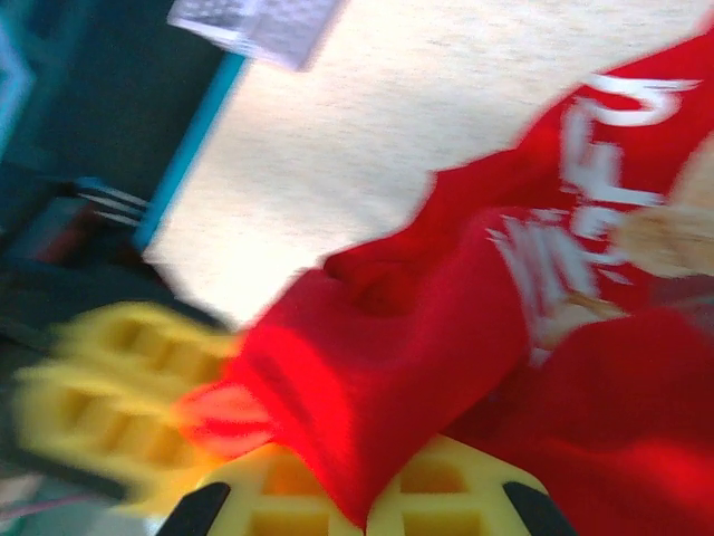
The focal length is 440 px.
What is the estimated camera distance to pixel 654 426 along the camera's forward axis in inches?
6.54

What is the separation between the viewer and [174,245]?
1.946ft

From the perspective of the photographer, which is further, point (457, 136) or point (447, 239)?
point (457, 136)

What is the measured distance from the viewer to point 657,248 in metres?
0.197

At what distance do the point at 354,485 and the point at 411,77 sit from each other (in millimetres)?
380

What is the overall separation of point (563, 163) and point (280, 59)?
36.0 cm

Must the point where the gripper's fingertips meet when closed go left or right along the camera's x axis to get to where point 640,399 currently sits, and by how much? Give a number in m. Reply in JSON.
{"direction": "right", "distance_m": 0.111}

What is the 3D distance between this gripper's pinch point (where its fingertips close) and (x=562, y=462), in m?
0.123

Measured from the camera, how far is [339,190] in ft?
1.319

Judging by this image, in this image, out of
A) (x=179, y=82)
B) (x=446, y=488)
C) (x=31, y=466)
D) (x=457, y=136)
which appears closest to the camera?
(x=446, y=488)

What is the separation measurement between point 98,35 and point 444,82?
0.491 meters

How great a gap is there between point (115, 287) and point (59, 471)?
0.045 metres

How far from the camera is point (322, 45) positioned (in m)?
0.486

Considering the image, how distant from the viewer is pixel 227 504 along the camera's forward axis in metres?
0.058

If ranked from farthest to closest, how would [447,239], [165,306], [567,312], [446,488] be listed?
[447,239], [567,312], [165,306], [446,488]

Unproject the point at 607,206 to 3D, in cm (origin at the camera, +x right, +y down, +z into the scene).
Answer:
(13.2, -3.5, 23.0)

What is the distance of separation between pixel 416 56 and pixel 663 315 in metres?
0.303

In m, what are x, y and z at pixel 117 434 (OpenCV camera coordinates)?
(-0.057, 0.039, 0.103)

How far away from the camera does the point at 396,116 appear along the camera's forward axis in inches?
14.94

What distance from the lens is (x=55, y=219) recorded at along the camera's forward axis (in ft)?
0.443

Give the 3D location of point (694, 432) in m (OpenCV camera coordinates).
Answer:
(0.124, 0.059, 0.159)

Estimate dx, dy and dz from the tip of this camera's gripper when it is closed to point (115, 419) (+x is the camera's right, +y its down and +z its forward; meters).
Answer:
(-0.060, 0.001, 0.011)

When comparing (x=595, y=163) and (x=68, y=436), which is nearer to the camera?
(x=68, y=436)

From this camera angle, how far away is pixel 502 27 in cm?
33.1

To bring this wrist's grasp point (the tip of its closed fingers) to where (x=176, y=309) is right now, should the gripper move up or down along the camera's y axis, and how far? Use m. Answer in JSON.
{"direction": "up", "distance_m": 0.024}

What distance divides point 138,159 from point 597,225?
2.157 ft

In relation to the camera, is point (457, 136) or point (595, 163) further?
point (457, 136)
